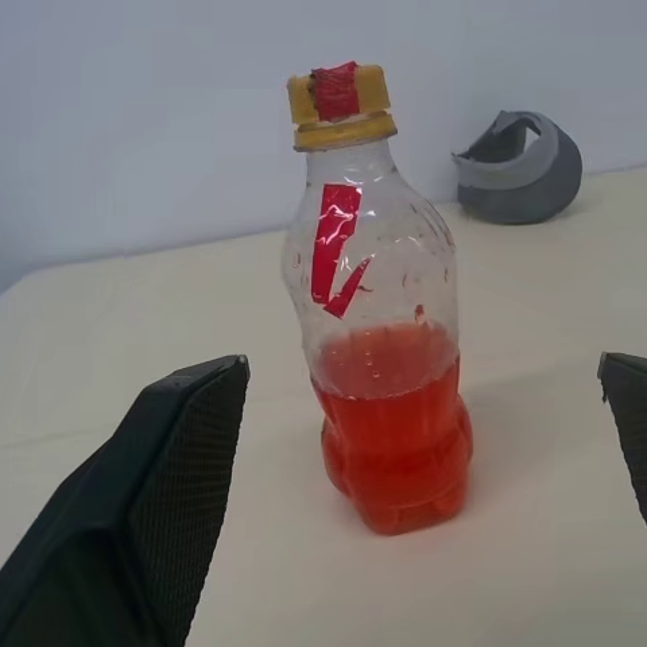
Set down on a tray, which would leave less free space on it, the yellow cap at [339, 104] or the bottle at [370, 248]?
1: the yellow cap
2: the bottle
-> 2
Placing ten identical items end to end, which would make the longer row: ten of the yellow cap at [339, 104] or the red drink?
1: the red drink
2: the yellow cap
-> 1
